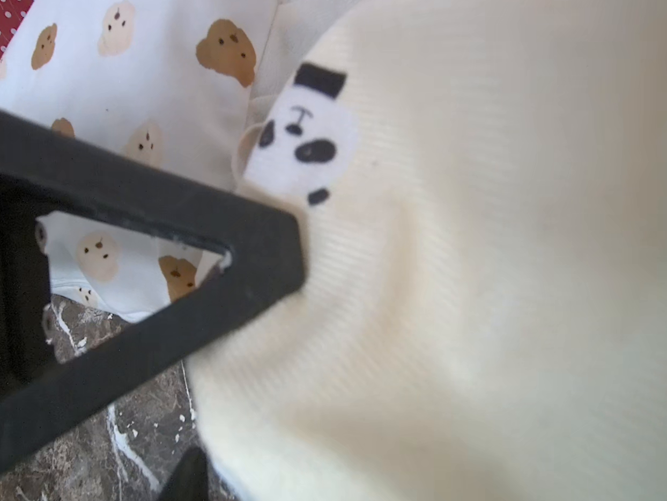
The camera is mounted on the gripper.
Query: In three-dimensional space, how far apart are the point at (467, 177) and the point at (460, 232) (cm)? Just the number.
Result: 0.9
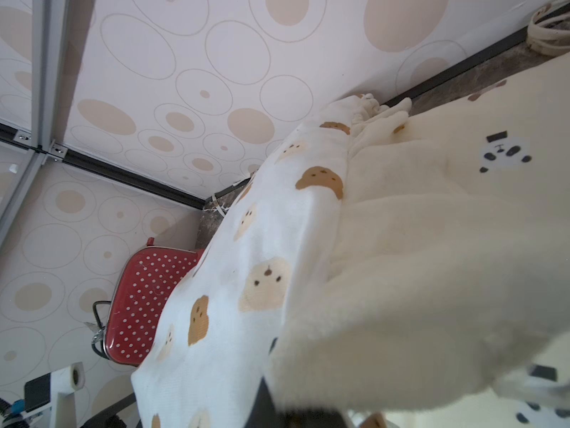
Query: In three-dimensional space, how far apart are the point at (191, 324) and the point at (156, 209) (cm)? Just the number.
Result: 68.6
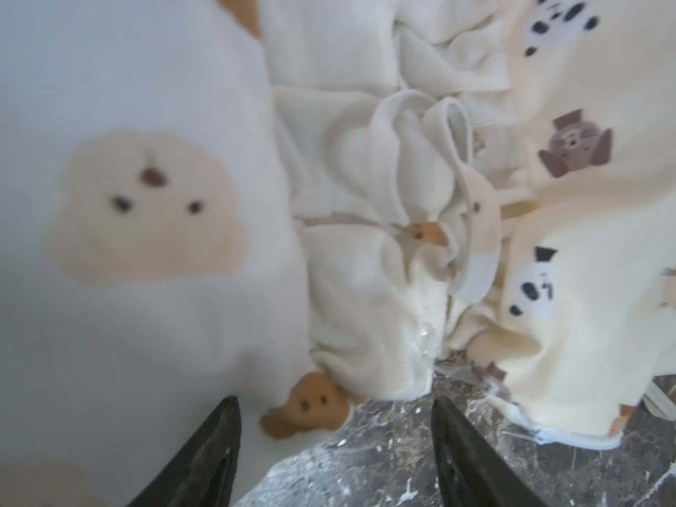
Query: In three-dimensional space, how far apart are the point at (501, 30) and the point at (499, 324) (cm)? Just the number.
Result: 14.4
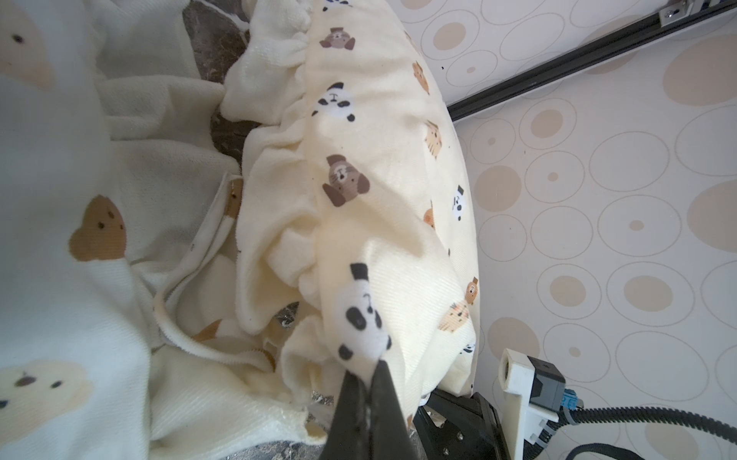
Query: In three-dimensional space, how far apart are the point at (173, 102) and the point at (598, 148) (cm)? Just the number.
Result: 69.2
